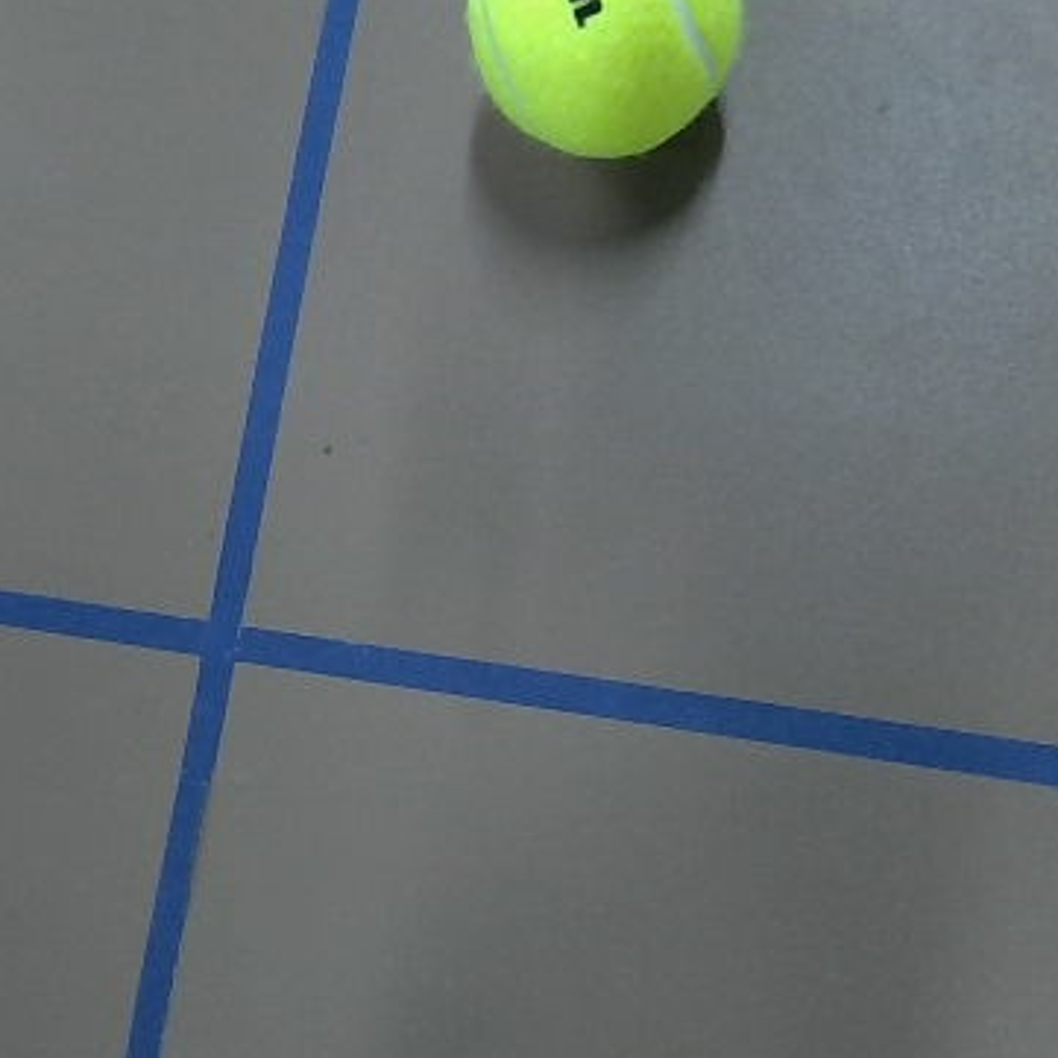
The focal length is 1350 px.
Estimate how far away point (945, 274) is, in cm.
35.1
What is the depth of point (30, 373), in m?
0.40
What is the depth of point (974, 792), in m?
0.34
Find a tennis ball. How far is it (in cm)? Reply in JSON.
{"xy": [605, 42], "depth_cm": 31.5}
